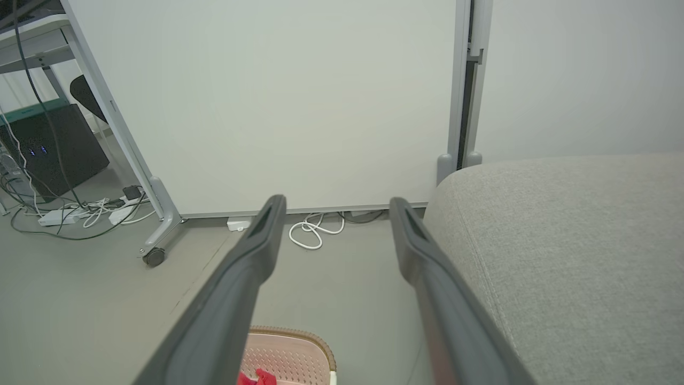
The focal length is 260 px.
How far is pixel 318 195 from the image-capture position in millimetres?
849

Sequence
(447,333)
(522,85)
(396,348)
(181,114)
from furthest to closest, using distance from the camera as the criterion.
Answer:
(181,114), (522,85), (396,348), (447,333)

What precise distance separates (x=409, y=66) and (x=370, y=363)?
66.3 cm

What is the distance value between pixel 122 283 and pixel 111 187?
1082mm

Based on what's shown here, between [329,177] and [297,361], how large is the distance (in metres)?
0.494

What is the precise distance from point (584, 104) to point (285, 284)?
2.916ft

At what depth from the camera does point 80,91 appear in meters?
1.363

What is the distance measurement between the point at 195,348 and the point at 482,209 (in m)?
0.358

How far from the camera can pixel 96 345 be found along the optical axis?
62.1cm

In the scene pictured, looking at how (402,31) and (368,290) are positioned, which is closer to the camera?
(402,31)

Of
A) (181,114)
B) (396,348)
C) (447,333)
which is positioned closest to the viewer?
(447,333)

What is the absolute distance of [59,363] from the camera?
58.5 centimetres

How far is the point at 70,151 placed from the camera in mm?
1628

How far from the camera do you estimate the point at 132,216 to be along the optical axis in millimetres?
1159

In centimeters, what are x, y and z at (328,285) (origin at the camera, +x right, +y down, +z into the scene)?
(-2.7, 25.1, 69.2)

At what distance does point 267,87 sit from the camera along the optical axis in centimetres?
68.6

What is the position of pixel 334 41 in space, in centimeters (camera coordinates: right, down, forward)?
(-0.8, -35.4, 61.1)

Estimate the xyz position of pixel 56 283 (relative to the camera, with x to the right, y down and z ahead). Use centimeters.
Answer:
(-95.6, 31.5, 83.5)

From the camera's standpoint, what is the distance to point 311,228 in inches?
35.50

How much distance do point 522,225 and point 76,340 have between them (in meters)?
1.020

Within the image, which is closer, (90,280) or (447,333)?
(447,333)

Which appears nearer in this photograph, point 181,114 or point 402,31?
point 402,31

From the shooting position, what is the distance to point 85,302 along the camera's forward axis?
0.748 metres
